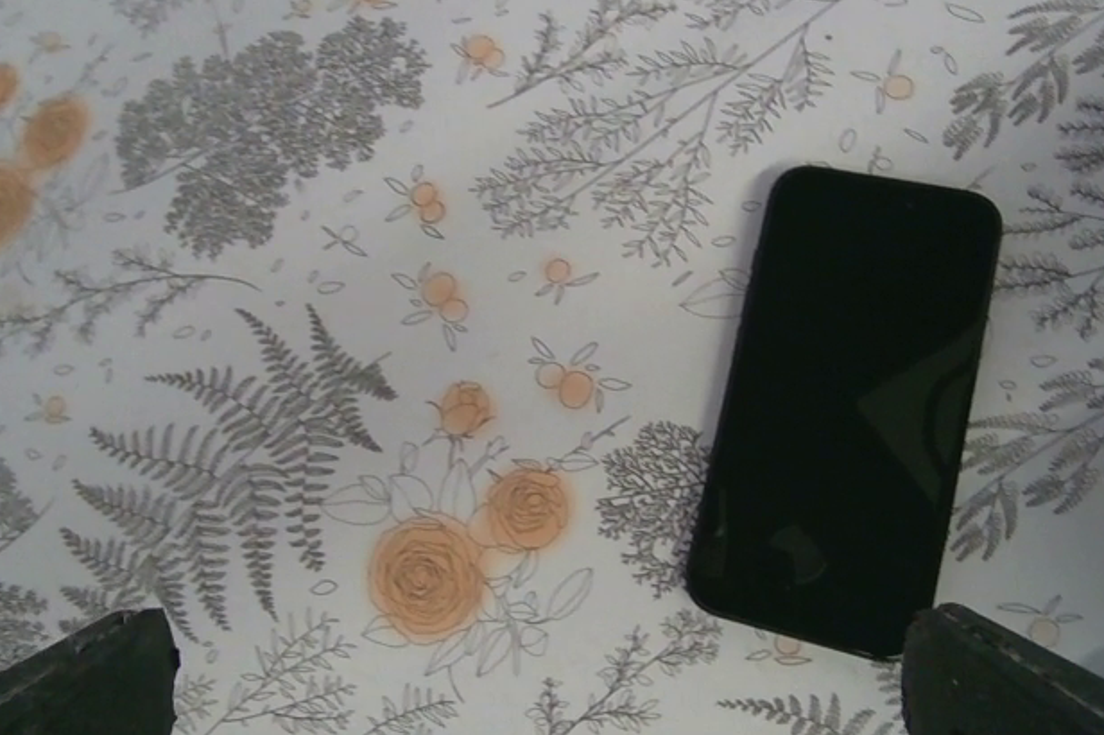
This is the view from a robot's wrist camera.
Guess how far the phone at pixel column 816, row 551 is from the lens.
A. 13 centimetres
B. 23 centimetres
B
What's the biggest dimension of the phone at pixel column 816, row 551?
A. 26 centimetres
B. 15 centimetres
B
To grasp the phone at pixel column 816, row 551, what opening width is needed?
A. 5 centimetres
B. 7 centimetres
C. 11 centimetres
B
